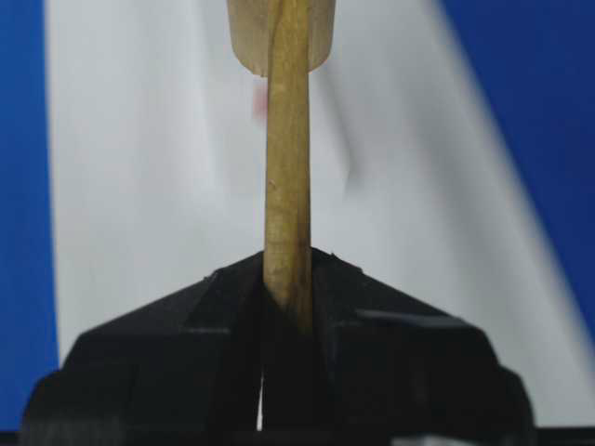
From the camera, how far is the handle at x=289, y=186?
~13.5cm

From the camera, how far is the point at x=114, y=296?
~29.5cm

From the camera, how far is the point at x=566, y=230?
~32.5cm

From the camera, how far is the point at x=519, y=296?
~30.8cm

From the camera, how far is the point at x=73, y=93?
~34.5cm

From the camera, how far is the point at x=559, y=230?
~32.5cm

